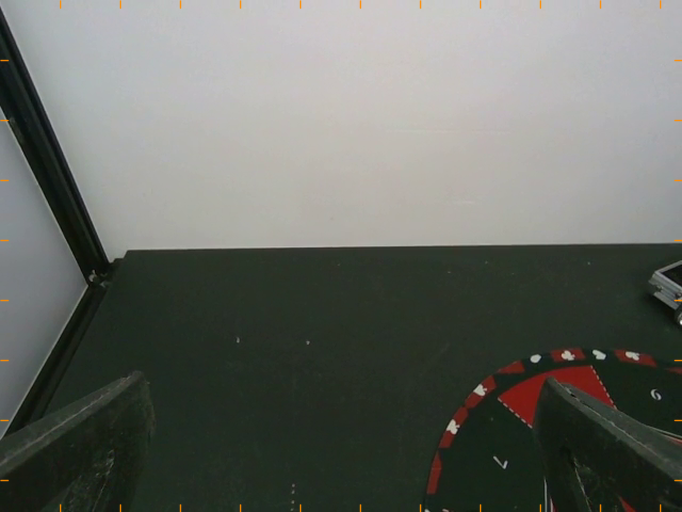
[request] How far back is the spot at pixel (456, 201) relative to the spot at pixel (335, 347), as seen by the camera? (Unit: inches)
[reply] 4.5
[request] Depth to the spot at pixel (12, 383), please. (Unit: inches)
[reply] 18.6
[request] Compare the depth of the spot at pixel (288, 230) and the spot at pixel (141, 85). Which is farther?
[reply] spot at pixel (288, 230)
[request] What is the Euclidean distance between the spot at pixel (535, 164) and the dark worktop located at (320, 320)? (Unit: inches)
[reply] 14.7
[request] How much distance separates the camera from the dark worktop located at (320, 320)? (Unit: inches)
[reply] 21.2
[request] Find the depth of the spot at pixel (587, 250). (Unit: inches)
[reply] 26.6
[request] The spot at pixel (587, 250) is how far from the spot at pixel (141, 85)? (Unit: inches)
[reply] 27.2
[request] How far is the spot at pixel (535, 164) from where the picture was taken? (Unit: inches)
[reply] 23.2
